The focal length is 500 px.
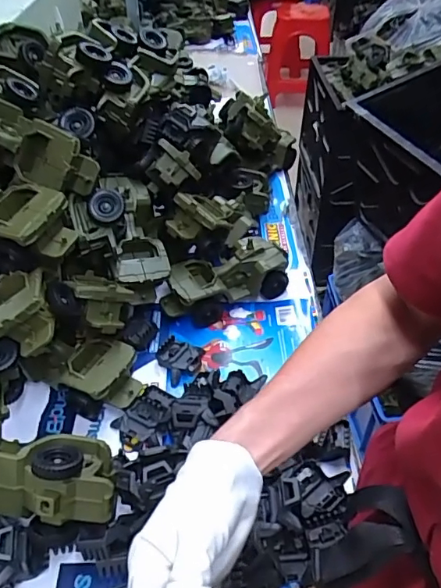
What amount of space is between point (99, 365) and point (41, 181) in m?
0.21

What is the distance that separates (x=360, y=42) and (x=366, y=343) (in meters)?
2.06

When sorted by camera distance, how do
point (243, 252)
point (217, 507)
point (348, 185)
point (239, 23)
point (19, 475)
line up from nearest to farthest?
point (217, 507) < point (19, 475) < point (243, 252) < point (348, 185) < point (239, 23)

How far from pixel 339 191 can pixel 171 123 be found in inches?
34.81

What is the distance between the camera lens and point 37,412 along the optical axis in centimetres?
62.0

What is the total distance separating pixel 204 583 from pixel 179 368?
1.167 feet

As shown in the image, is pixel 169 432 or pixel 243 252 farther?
pixel 243 252

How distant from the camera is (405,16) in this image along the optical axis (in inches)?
81.03

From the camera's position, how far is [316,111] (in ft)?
5.00

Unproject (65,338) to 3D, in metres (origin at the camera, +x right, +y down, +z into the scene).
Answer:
(-0.182, 0.052, 0.593)

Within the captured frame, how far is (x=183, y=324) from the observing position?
70.3cm

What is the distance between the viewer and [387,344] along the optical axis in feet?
1.27

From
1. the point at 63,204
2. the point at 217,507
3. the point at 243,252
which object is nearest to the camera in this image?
the point at 217,507

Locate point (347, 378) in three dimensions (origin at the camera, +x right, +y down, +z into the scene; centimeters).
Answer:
(9.7, 6.4, 38.2)

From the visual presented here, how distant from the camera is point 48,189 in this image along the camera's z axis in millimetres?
539

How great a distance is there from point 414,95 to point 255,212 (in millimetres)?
498

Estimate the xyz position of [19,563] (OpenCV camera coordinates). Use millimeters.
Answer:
(-180, 241, 455)

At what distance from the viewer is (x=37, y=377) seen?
0.61 metres

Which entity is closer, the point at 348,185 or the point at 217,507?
the point at 217,507

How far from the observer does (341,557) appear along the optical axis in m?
0.34

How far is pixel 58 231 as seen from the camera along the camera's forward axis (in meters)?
0.54

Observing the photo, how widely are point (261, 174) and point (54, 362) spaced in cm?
47.5

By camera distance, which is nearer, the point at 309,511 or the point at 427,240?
the point at 427,240
